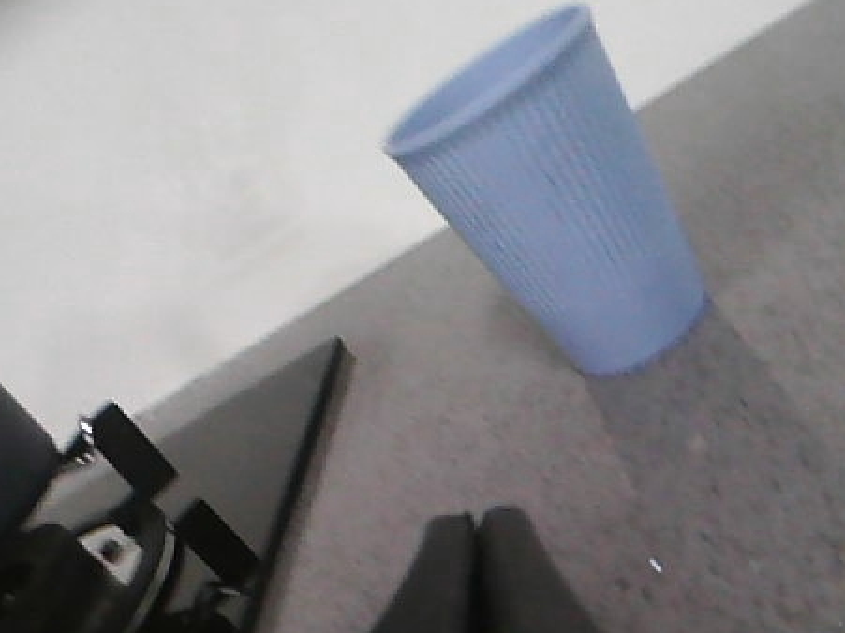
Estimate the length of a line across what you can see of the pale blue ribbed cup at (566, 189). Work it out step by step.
Real span ~ 12.7 cm
Opposite edges: (474, 63), (676, 340)
Span in pixels = sqrt((676 - 474)**2 + (340 - 63)**2) = 343 px
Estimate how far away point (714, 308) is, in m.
0.328
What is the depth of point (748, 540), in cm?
23.1
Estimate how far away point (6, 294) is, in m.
0.624
